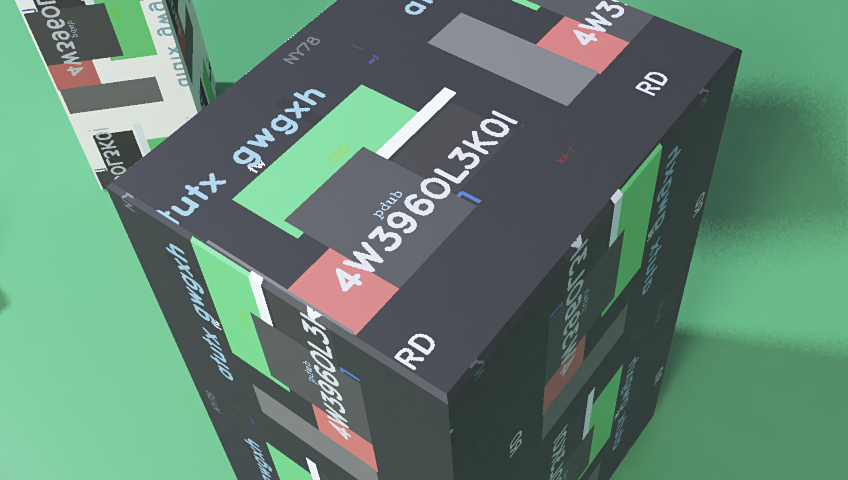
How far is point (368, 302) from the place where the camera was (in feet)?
0.450

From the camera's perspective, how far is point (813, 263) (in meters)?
0.289

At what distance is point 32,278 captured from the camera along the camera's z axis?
302 millimetres

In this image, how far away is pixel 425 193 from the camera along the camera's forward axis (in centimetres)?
14.9

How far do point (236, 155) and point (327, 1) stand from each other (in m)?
0.236

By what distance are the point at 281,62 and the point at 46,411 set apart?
15.0cm

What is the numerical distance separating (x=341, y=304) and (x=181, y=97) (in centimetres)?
18.0

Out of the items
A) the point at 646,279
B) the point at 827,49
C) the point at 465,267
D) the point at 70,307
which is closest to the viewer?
the point at 465,267

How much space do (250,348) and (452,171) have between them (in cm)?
4.4

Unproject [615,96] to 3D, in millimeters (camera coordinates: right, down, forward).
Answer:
(31, -23, 160)

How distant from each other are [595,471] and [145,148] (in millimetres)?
171

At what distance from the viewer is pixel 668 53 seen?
16.6cm

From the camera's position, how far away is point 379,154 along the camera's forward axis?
155 millimetres

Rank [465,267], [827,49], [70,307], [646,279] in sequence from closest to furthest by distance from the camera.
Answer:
[465,267]
[646,279]
[70,307]
[827,49]

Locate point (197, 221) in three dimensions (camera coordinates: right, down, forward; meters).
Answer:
(-0.033, -0.003, 0.148)

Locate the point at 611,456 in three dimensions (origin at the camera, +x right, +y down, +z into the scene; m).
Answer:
(0.044, 0.051, 0.238)

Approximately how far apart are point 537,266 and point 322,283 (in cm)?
3.0

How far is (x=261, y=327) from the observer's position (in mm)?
152

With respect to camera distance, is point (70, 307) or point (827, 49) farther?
point (827, 49)

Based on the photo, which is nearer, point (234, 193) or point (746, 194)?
point (234, 193)

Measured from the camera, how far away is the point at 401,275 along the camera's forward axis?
0.458 ft

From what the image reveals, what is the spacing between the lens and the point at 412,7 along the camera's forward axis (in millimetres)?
177
